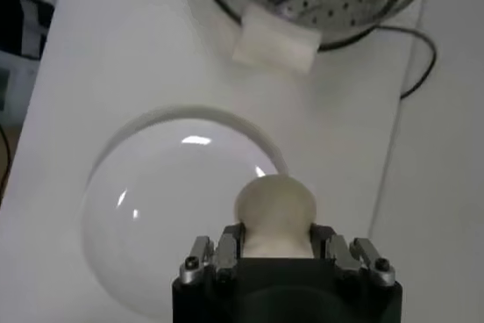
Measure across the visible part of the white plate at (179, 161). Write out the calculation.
Physical size ≈ 31.3 cm
Edges: (100, 281), (230, 115)
Size in pixels = √((230 - 100)² + (281 - 115)²) = 211 px
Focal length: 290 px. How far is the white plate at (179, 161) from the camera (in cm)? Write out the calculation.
Depth = focal length · physical size / size in pixels = 290 · 31.3 / 211 = 43.0 cm
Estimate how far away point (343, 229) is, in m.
0.536
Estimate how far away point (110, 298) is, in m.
0.439
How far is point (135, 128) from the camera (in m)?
0.443
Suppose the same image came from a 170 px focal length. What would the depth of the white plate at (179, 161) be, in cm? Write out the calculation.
Depth = focal length · physical size / size in pixels = 170 · 31.3 / 211 = 25.2 cm
